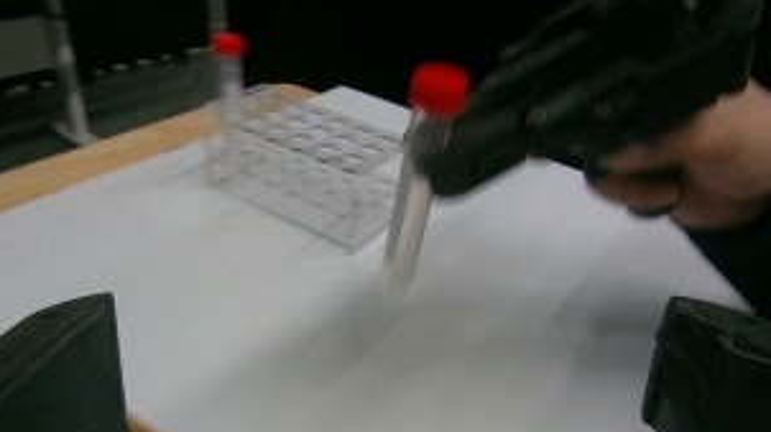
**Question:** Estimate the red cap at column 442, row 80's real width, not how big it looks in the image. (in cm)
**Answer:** Around 2.1 centimeters across.

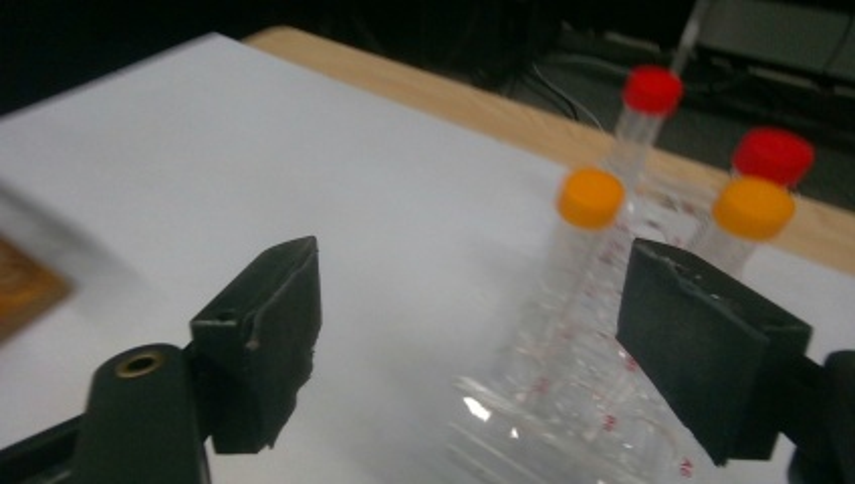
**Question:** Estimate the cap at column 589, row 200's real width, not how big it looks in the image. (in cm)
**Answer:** Around 1.9 centimeters across.

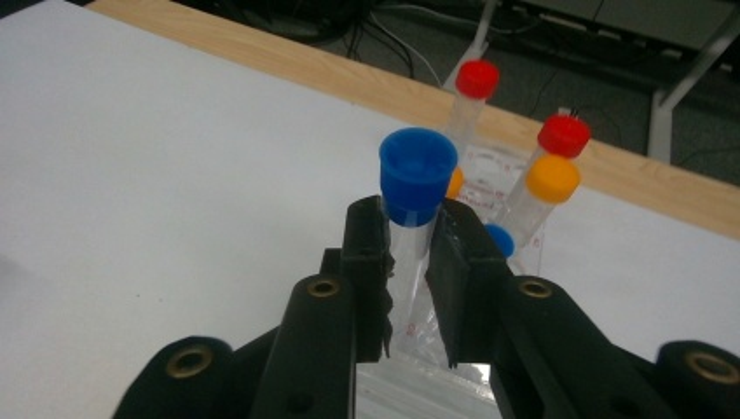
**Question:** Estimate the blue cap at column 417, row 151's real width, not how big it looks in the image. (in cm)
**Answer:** Around 1.2 centimeters across.

